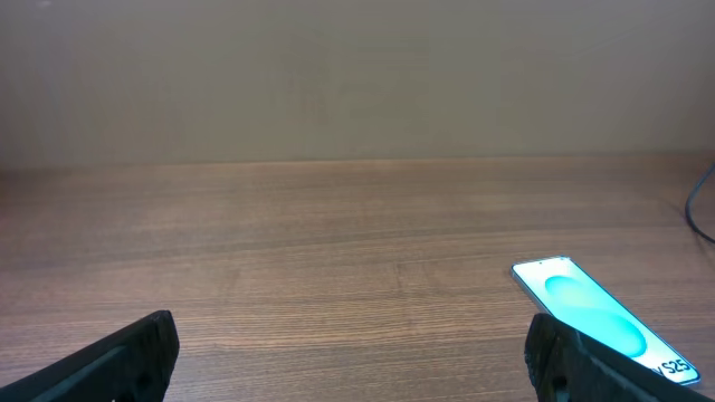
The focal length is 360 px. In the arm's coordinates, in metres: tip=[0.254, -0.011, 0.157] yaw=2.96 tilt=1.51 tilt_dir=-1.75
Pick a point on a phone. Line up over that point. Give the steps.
Phone: at (560, 286)
Spot straight below the gripper: below the image
Error right in the image ~ 0.195 m
Error up in the image ~ 0.194 m
Image right, in the arm's axes = (cos(yaw), sin(yaw)) = (cos(2.96), sin(2.96)) = (-0.984, 0.181)
Image up, in the arm's axes = (-sin(yaw), cos(yaw)) = (-0.181, -0.984)
Move = error right * image right + error up * image up = 0.195 * (-0.984, 0.181) + 0.194 * (-0.181, -0.984) = (-0.227, -0.156) m
Target = tip + move = (0.254, -0.011) + (-0.227, -0.156) = (0.027, -0.167) m
Distance to move = sqrt((-0.227)**2 + (-0.156)**2) = 0.275 m
Lined up to begin with (within 0.02 m)? 0.275 >= 0.02, so no
